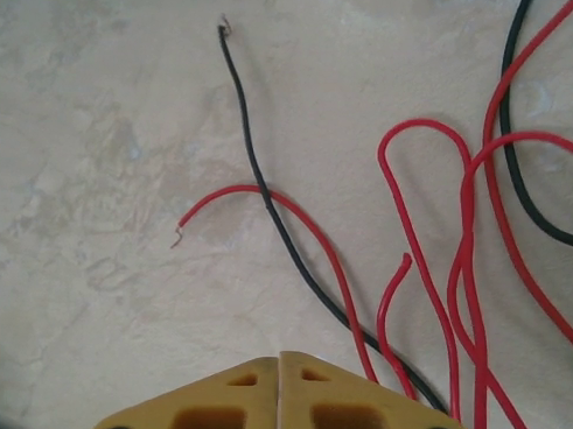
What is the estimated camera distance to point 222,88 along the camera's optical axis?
0.827ft

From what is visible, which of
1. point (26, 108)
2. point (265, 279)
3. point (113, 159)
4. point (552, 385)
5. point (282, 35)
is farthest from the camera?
point (26, 108)

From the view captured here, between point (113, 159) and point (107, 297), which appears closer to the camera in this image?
point (107, 297)

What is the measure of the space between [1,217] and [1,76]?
0.480 feet

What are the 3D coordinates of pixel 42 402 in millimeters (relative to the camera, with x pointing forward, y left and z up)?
(292, 157, -121)

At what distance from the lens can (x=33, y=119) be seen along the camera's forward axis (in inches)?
14.55

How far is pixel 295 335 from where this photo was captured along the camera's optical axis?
0.652ft

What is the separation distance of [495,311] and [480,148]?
0.193 ft

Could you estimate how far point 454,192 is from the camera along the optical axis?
0.172m

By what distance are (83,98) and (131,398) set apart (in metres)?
0.213

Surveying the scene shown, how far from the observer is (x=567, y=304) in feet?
0.480

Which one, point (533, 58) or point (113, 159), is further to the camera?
point (113, 159)

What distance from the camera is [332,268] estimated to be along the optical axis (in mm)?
195

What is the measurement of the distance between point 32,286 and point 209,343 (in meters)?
0.176

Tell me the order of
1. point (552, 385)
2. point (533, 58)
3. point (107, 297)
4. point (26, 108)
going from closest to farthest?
point (552, 385) → point (533, 58) → point (107, 297) → point (26, 108)

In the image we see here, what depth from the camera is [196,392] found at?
0.246 ft

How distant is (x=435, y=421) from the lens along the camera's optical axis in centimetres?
6.7

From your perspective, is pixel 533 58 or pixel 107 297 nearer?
pixel 533 58

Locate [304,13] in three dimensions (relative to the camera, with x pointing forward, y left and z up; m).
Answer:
(0.229, -0.009, 0.101)

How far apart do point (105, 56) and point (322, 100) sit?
0.194 m

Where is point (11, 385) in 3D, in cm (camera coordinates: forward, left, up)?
(31.7, 19.3, -12.0)

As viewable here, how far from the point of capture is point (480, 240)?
0.164 metres

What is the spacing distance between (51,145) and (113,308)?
153 millimetres
